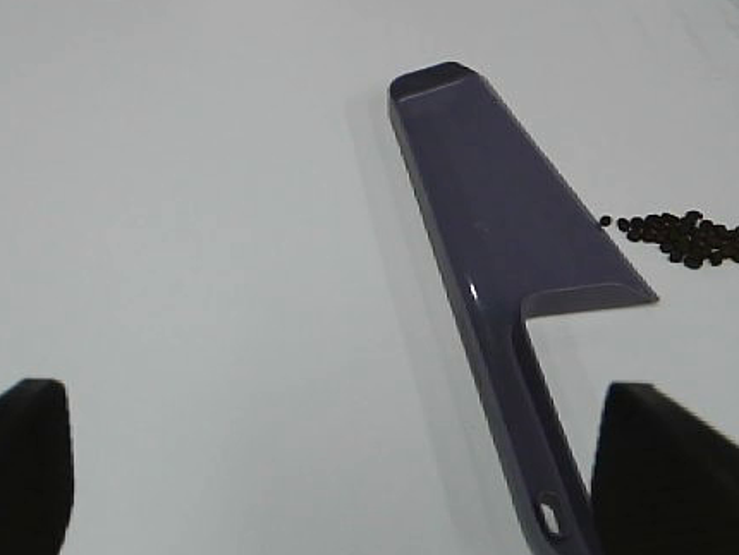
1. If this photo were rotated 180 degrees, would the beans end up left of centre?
yes
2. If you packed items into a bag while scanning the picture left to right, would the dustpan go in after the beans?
no
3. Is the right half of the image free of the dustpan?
no
